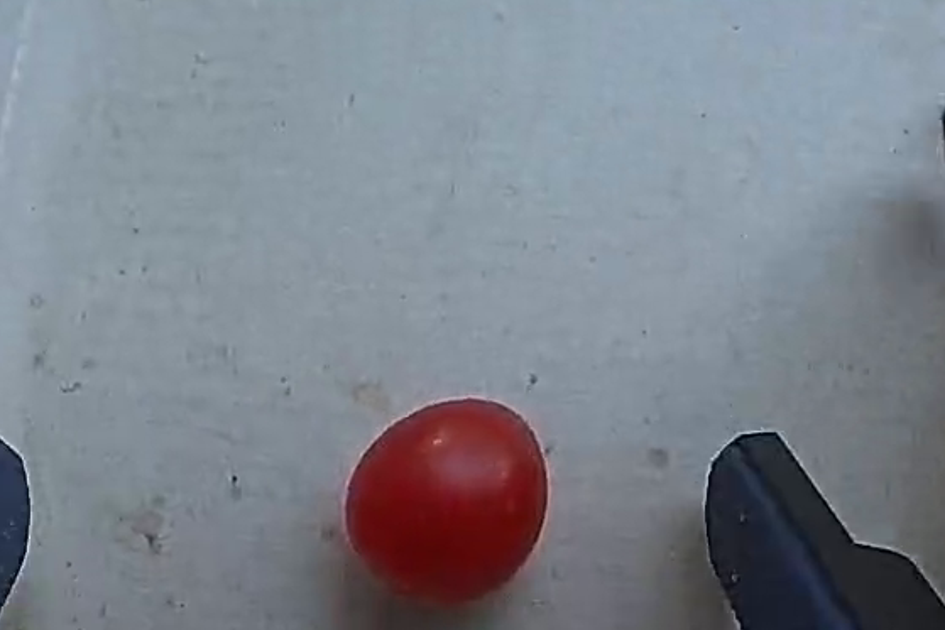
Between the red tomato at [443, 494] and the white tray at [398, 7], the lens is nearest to the red tomato.
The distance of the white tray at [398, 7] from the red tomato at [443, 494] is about 7.2 centimeters.
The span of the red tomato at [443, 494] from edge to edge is 2.4 centimeters.
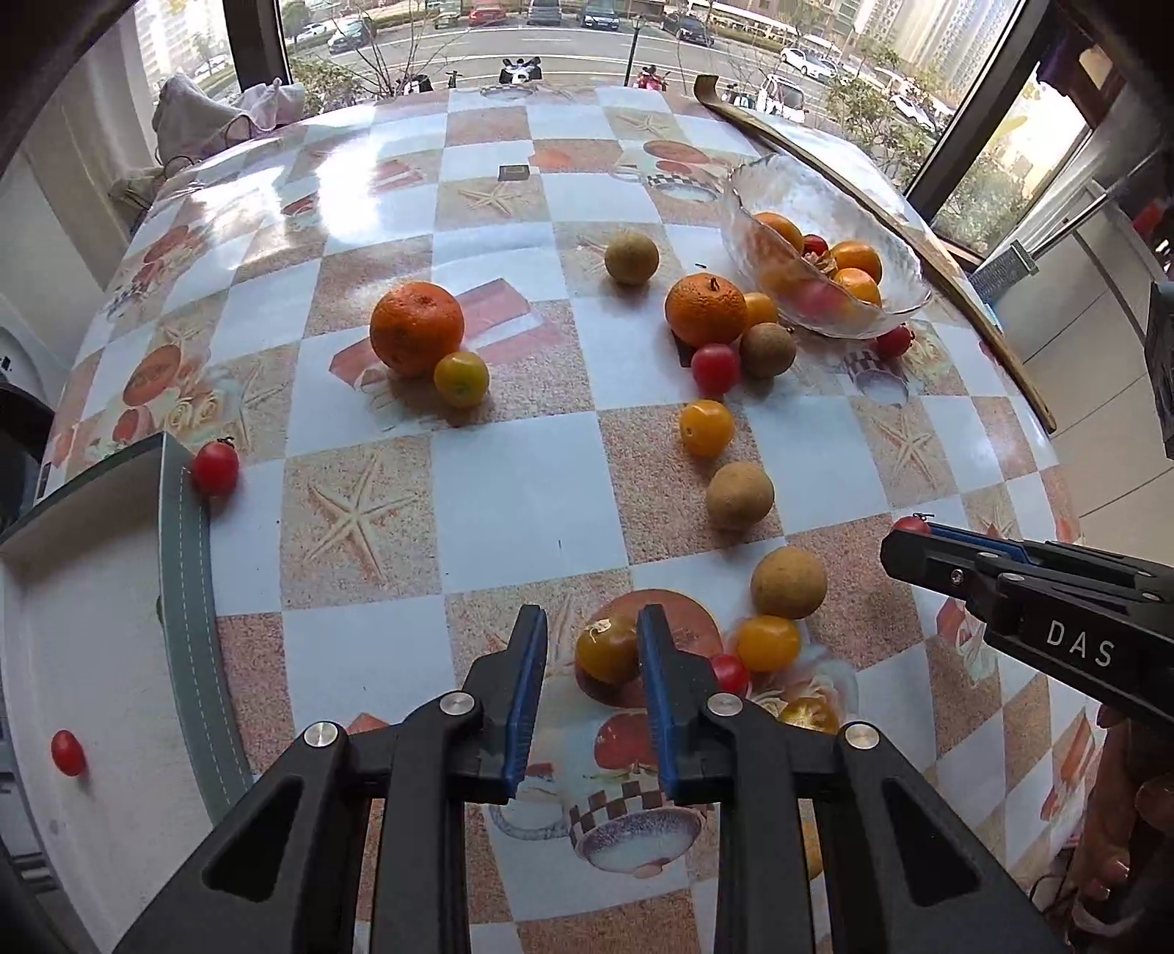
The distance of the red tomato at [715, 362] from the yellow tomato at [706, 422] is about 3.0 centimeters.
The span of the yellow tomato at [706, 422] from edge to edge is 2.1 centimeters.
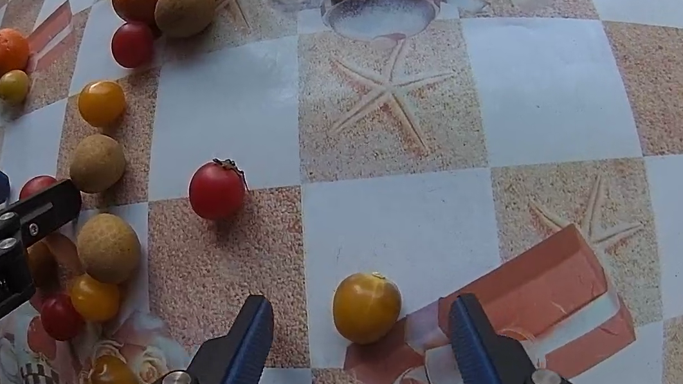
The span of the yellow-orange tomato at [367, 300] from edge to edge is 2.0 centimeters.
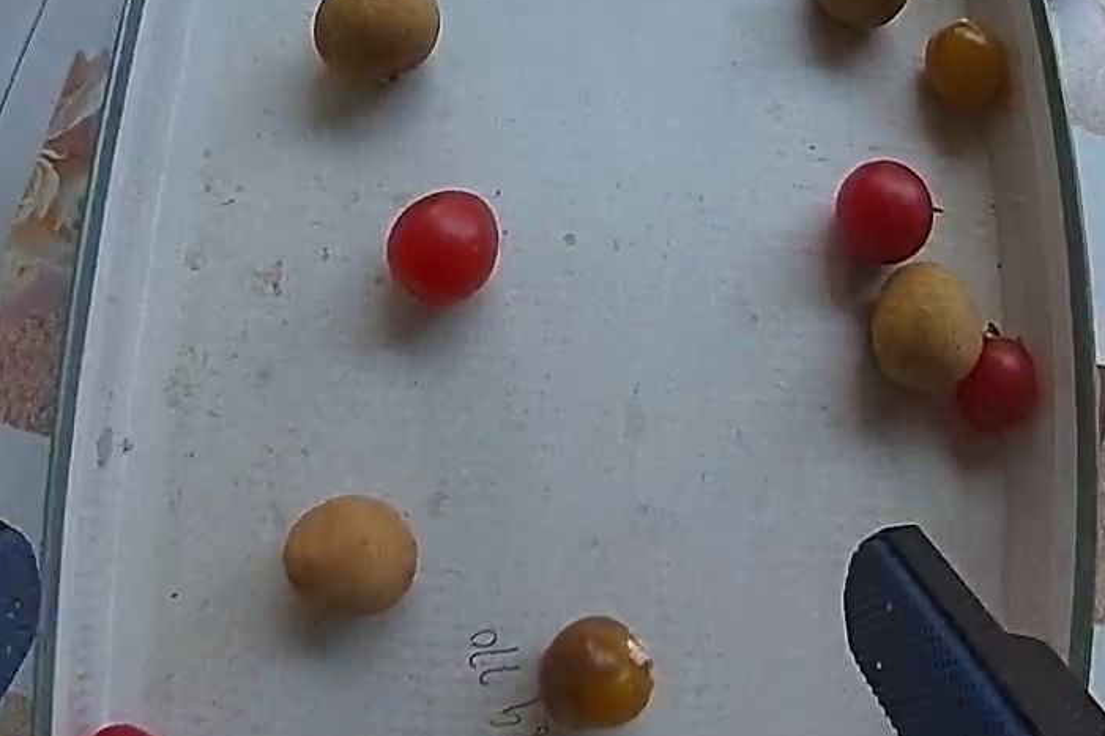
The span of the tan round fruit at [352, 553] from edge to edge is 2.6 centimeters.
